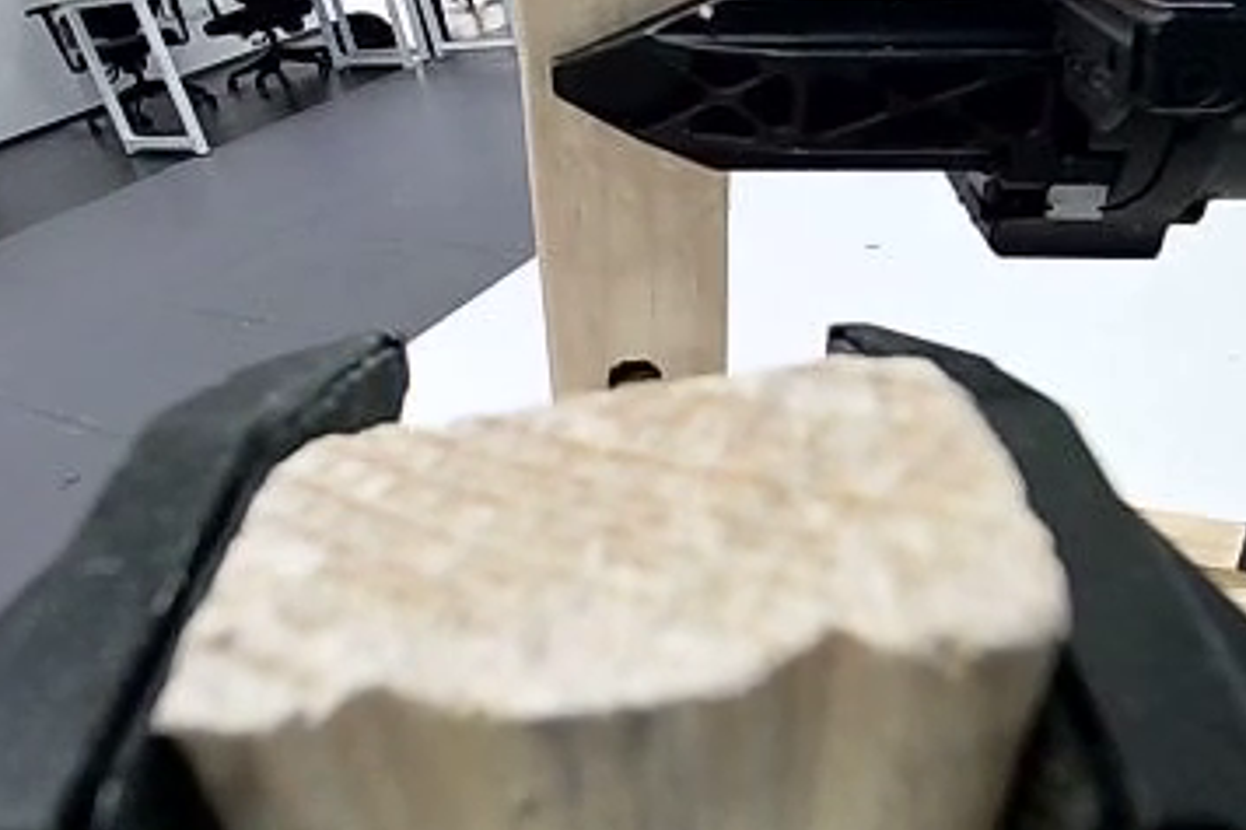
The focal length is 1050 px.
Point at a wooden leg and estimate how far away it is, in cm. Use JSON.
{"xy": [600, 716], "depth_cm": 5.4}
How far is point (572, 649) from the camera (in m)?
0.056
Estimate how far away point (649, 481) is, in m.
0.066
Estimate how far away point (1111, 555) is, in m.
0.064
